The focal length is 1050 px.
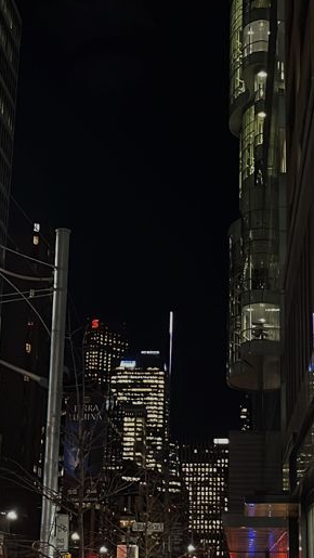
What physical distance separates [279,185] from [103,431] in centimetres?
1528

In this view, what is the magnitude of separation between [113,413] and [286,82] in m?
41.9

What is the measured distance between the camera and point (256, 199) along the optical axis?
6118cm

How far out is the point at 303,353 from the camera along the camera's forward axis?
85.9ft

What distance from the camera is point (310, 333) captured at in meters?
23.6

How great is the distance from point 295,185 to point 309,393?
333 inches

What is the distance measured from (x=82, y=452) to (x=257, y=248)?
4581 cm

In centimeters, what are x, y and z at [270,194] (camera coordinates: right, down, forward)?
(647, -483, 5964)

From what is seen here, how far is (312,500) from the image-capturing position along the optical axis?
27.7 meters

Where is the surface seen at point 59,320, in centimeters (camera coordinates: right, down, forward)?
(-165, 69, 1795)

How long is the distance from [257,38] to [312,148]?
47.1m

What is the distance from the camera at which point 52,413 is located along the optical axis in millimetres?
17624

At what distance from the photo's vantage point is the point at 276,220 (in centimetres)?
5687

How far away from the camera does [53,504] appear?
57.2 feet

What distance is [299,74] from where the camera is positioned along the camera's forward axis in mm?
29954

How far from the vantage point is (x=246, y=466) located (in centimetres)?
6021

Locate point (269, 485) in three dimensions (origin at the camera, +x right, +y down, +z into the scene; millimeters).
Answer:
(6248, 11507, 58364)
